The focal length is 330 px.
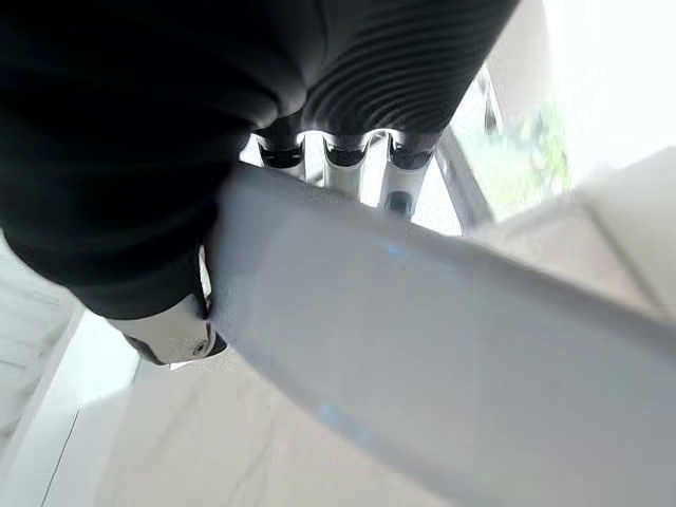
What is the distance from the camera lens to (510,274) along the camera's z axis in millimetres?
72

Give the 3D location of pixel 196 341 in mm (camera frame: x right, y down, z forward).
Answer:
(-39, 22, 104)

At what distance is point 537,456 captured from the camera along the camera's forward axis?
0.250 feet

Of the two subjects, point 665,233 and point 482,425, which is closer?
point 482,425

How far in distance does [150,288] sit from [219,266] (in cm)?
1.9

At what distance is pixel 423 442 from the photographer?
0.08 metres

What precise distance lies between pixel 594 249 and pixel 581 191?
159mm

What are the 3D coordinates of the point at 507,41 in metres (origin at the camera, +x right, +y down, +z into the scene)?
(0.384, -0.476, 0.690)

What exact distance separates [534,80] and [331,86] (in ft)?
3.08

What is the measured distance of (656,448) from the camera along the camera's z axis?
68mm

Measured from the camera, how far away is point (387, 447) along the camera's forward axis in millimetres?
85

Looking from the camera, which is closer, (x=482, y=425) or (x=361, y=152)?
(x=482, y=425)

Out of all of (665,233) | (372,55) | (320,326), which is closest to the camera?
(372,55)

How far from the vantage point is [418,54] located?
6.7cm

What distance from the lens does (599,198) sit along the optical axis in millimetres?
747

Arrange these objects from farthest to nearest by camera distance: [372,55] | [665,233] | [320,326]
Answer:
1. [665,233]
2. [320,326]
3. [372,55]

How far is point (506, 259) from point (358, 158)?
2.44 inches

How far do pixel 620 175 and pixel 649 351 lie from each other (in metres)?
0.80

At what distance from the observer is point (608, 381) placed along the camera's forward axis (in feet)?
0.23

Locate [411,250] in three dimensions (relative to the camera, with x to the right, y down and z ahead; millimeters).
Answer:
(20, -5, 74)

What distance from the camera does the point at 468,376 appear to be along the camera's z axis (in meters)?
0.08

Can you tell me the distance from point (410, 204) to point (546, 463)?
0.09 metres
